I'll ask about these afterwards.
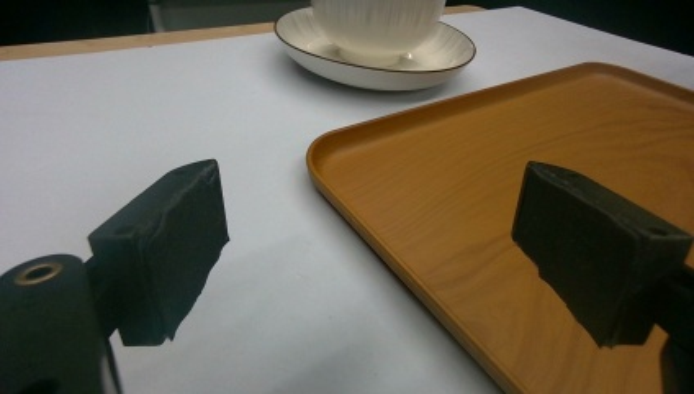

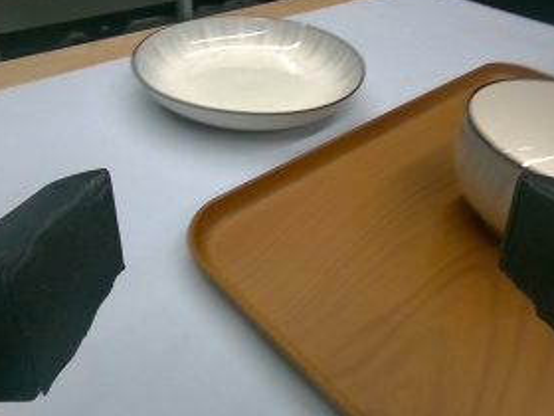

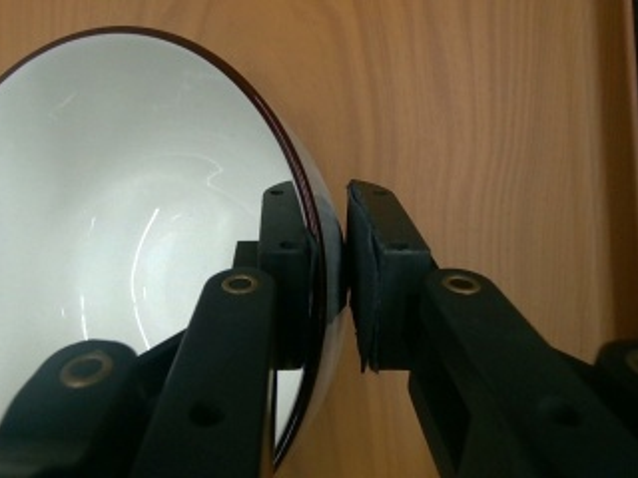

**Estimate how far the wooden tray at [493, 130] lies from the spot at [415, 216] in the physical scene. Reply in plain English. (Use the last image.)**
Close to 4 centimetres.

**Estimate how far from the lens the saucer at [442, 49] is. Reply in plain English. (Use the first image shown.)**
35 centimetres or so.

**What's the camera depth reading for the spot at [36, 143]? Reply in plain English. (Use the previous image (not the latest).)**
Looks like 29 centimetres.

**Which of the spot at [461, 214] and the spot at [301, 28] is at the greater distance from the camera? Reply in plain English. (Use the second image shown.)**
The spot at [301, 28] sits farther back.

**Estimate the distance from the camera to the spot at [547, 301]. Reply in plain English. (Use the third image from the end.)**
About 15 centimetres from the camera.

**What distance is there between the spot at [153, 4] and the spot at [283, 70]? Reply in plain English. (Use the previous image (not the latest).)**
167 centimetres or so.

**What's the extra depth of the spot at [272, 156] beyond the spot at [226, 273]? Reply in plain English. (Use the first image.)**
Just about 7 centimetres.

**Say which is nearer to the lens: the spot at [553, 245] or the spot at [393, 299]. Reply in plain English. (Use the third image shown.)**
Closer: the spot at [393, 299]

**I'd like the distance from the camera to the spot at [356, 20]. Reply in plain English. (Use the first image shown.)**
About 27 centimetres.

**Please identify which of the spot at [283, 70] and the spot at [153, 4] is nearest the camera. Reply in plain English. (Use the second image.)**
The spot at [283, 70] is in front.

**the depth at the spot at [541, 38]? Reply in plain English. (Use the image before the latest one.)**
Depth: 52 centimetres.

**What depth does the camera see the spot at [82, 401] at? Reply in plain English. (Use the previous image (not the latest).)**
The depth is 17 centimetres.

